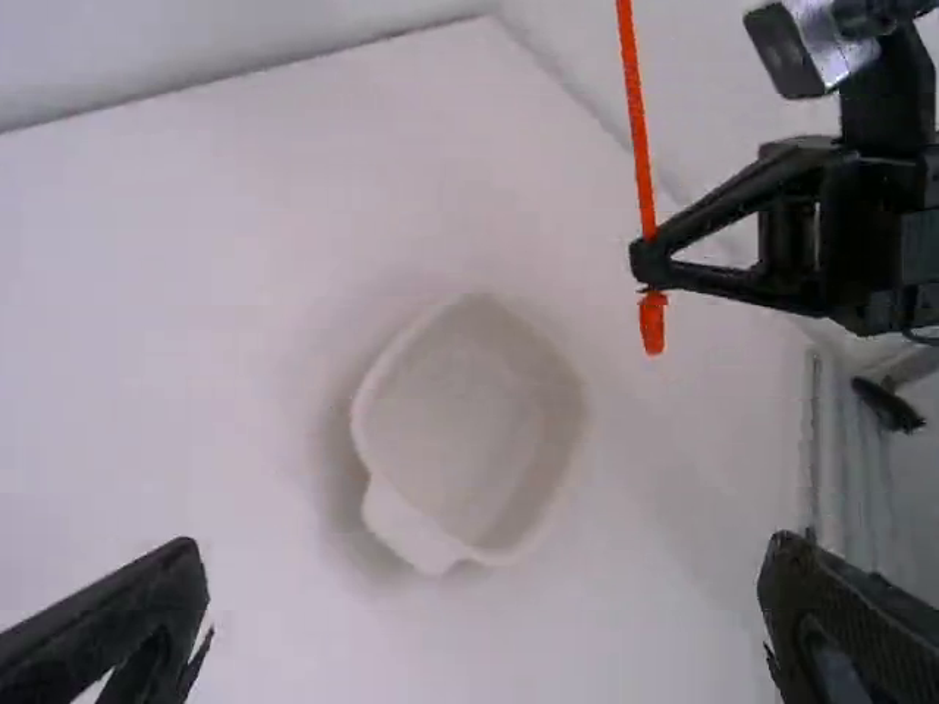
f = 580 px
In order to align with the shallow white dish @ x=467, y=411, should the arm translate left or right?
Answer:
left
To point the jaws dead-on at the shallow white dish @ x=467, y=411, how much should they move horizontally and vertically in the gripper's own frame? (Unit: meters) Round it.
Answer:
left by 0.01; down by 0.14
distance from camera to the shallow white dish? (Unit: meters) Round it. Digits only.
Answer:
0.42
